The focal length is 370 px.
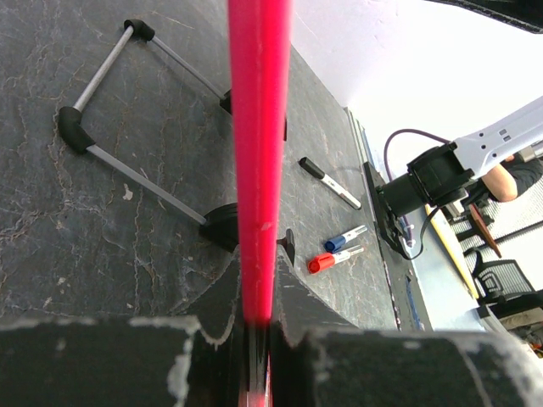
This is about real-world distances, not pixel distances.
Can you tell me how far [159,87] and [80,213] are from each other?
0.14 meters

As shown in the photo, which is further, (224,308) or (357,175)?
(357,175)

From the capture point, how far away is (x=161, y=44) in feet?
1.01

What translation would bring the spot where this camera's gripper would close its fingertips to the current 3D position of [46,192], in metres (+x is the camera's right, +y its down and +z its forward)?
(-0.098, -0.024, 0.016)

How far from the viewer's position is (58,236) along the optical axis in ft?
0.53

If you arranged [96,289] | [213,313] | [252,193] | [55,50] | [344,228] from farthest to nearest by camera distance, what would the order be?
[344,228] > [55,50] > [96,289] > [213,313] > [252,193]

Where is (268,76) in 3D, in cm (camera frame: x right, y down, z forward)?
(0.0, -1.5, 4.5)

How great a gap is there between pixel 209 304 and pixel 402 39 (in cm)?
80.3

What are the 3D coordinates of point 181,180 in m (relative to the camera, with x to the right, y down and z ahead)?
(-0.061, -0.016, 0.249)

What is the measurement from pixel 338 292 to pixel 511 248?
387.5 cm

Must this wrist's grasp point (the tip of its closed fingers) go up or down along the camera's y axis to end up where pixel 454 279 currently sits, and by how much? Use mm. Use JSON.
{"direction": "down", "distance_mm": 164}

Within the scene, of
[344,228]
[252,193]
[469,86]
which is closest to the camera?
[252,193]

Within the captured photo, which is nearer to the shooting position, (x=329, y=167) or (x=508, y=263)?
(x=329, y=167)

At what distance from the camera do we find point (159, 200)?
0.22 meters

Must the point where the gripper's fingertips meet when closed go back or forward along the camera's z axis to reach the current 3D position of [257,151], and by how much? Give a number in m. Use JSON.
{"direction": "back", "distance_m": 0.098}

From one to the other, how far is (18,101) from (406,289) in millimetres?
514

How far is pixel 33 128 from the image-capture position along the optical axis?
17.6 centimetres

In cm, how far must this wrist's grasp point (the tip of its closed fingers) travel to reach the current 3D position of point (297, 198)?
23.9

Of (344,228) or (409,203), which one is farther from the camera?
(409,203)

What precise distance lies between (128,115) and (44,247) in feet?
0.37

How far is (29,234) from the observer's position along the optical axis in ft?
0.49

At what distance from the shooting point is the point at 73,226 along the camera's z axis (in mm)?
168

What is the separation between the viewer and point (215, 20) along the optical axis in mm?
446

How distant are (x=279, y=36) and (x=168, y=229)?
187 millimetres

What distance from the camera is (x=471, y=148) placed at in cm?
54.7

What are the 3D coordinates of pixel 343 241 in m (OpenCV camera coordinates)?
(0.078, 0.041, 0.402)

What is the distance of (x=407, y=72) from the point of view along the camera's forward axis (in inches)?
31.46
